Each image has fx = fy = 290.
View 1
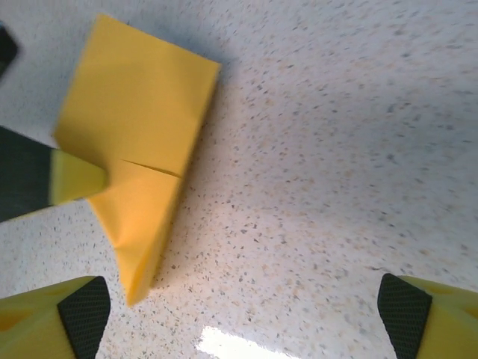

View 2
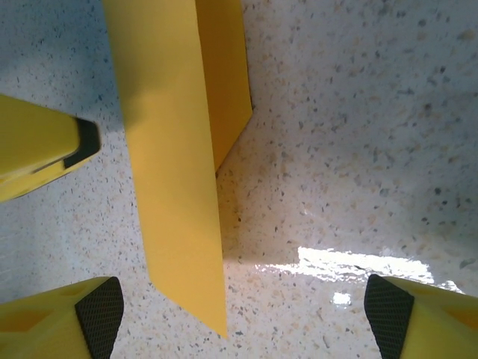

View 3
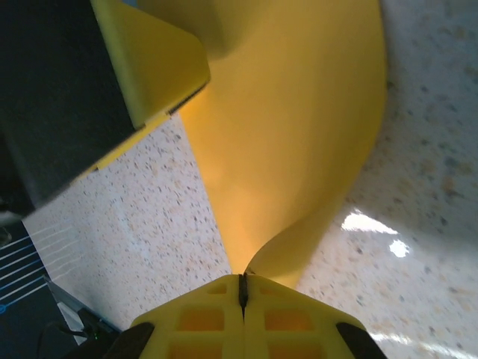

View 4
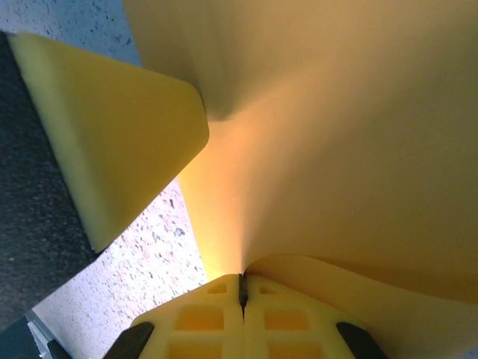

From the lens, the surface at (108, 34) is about 10cm away.
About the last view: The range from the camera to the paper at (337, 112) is 6cm.
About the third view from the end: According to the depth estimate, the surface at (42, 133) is 11cm from the camera.
